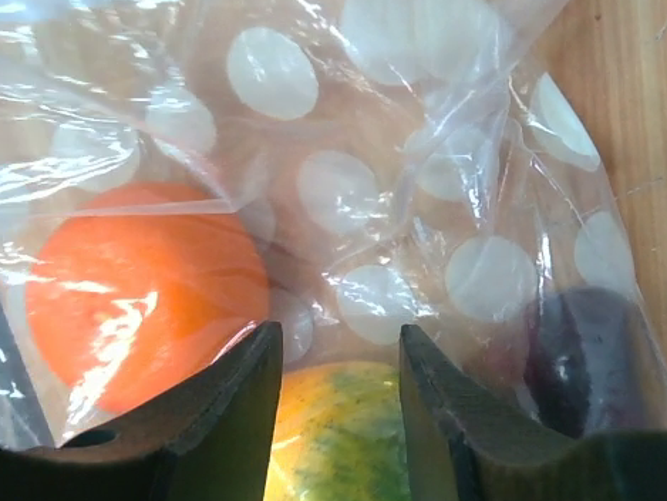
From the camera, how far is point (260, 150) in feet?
0.64

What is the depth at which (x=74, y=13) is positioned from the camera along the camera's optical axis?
0.687 ft

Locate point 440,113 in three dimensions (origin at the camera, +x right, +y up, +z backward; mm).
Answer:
(33, 42, -169)

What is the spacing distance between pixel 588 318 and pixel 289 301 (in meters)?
0.11

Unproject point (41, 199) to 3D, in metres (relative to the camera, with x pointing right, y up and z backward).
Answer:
(-0.124, 0.021, -0.243)

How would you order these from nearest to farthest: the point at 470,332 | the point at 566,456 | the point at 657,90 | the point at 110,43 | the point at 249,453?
the point at 566,456
the point at 249,453
the point at 657,90
the point at 470,332
the point at 110,43

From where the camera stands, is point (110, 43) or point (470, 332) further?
point (110, 43)

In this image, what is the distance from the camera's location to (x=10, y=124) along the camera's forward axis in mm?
237

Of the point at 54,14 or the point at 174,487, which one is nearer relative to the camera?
the point at 174,487

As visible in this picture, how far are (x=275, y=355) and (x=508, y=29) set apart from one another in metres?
0.11

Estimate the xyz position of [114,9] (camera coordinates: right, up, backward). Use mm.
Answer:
(-78, 86, -203)

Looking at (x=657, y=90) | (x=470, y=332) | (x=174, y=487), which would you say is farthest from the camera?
(x=470, y=332)

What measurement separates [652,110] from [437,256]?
0.07 meters

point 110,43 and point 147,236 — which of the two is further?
point 110,43

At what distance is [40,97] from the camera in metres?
0.23

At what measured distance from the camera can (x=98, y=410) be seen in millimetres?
165

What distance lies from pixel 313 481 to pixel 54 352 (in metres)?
0.09

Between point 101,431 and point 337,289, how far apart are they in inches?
4.98

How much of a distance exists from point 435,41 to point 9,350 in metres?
0.25

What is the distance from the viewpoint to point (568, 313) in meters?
0.14

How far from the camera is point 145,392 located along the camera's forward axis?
0.16m

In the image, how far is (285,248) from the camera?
0.20m

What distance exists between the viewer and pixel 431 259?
183 mm
